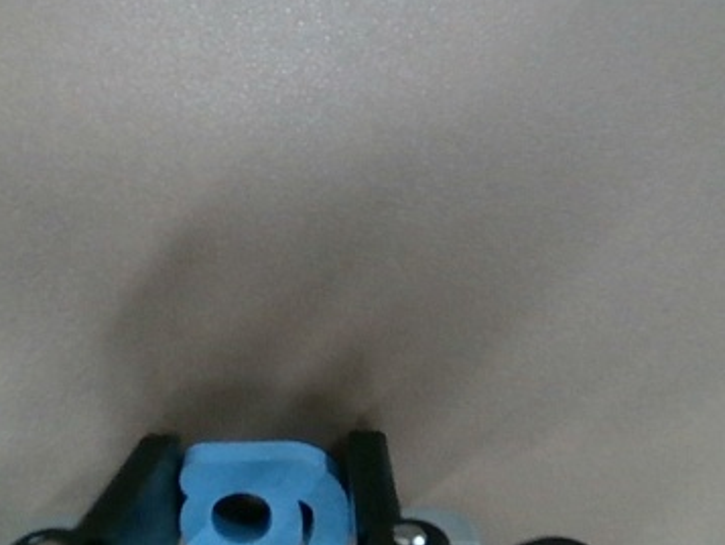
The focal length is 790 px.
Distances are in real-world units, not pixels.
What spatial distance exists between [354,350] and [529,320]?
3.5cm

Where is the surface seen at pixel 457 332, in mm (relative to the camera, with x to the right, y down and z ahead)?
(18, 11, 157)

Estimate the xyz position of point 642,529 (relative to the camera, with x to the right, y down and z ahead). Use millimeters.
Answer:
(56, 51, 168)

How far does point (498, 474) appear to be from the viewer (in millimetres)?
163

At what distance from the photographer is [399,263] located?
0.153 metres

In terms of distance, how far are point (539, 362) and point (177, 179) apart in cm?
7.9

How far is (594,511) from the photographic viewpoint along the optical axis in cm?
16.7

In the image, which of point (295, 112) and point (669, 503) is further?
point (669, 503)

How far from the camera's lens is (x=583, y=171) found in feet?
0.505

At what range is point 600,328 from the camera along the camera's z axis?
16.0 cm

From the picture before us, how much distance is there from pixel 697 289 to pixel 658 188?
22mm

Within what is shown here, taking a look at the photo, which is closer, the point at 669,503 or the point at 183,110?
the point at 183,110

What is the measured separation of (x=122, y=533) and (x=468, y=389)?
70 millimetres

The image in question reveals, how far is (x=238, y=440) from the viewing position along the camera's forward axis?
0.156 m

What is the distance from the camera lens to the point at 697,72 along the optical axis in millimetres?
153

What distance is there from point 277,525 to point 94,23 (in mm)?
100

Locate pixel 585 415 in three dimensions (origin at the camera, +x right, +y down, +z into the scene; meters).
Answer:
(0.044, 0.028, 0.163)

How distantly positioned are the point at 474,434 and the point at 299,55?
81 mm

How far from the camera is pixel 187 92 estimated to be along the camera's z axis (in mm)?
143

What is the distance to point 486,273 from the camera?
0.155 meters
